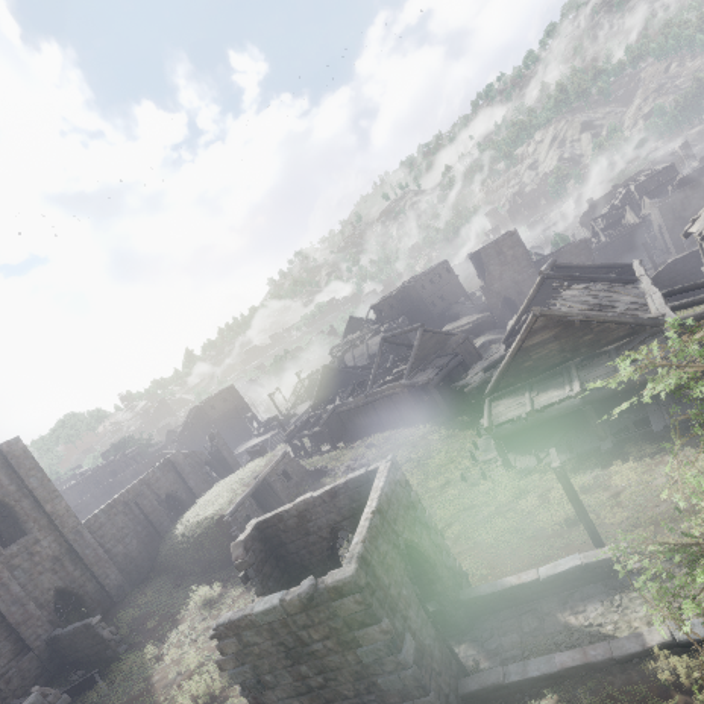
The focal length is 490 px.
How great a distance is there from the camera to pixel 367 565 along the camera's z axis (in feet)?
34.2

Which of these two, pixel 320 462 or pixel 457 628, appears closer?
pixel 457 628

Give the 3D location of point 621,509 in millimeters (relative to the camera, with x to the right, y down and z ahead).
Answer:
(9403, 5575, 16601)

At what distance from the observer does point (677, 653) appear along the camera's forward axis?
942cm

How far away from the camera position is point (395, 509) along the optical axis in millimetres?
13283

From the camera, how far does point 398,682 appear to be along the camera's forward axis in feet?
32.4

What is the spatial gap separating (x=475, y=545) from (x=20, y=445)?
966 inches

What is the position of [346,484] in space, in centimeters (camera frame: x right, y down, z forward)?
(-17, 441, 1542)

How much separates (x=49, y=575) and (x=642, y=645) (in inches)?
1047

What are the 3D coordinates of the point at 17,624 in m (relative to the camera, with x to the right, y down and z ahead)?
(-15.74, 12.88, 21.22)

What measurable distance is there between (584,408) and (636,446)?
8.44ft

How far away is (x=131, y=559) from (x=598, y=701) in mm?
27284

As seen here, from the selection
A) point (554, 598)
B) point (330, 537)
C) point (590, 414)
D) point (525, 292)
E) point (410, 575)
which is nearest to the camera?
point (410, 575)

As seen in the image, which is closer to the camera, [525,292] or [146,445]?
[525,292]

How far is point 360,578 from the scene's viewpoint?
32.1 ft

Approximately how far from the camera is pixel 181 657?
19243 mm

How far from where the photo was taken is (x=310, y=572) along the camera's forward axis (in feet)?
54.3

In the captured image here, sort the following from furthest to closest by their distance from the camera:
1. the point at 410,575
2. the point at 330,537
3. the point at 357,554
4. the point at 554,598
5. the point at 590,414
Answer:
the point at 590,414 → the point at 330,537 → the point at 554,598 → the point at 410,575 → the point at 357,554

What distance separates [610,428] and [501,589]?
12.5 m

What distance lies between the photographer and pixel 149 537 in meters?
30.1

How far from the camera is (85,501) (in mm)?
48248

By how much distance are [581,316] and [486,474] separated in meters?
9.08
